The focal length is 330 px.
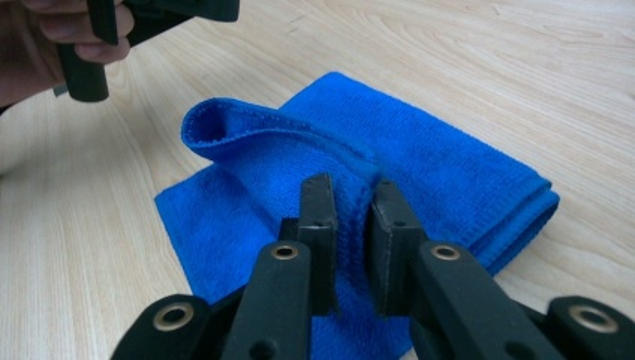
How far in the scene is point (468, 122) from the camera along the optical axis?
195mm

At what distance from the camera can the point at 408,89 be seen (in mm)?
229

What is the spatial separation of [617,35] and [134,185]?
1.133 ft

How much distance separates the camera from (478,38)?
0.821 ft

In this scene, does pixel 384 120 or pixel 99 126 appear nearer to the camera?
pixel 384 120

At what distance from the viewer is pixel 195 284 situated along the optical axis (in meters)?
0.15

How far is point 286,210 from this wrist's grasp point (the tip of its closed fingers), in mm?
20

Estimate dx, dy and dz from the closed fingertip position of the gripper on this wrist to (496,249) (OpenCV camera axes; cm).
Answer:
(5.8, 1.9, 0.8)

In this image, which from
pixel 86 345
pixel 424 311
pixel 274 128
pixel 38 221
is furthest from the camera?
pixel 38 221

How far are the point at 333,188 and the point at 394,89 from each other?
0.15 metres

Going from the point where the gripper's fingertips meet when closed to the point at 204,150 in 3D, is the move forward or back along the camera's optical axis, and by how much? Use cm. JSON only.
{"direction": "forward", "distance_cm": 4.1}

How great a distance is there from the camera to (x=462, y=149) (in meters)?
0.15

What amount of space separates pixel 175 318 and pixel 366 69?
9.34 inches

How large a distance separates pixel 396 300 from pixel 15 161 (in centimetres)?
35.9

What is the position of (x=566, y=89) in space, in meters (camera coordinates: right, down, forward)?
(0.151, -0.054, 0.195)

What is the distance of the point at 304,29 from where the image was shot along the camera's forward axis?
329mm

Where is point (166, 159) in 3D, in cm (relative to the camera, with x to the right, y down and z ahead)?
(-11.0, -1.5, 23.9)

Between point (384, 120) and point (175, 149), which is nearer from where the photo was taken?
point (384, 120)

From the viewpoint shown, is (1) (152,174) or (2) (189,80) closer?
(1) (152,174)

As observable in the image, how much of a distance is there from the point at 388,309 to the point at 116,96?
0.35 m

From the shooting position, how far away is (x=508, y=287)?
13.1 centimetres

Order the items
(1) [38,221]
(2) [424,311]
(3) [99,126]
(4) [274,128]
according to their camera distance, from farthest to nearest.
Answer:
(3) [99,126] → (1) [38,221] → (4) [274,128] → (2) [424,311]

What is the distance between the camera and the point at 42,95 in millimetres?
371

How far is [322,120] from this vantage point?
18.7 centimetres

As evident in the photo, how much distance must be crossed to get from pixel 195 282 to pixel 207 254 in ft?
0.05

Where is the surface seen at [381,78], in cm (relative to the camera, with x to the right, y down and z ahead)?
(4.8, -7.6, 24.4)

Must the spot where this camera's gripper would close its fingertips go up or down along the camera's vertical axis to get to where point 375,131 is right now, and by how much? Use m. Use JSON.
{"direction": "up", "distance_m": 0.033}
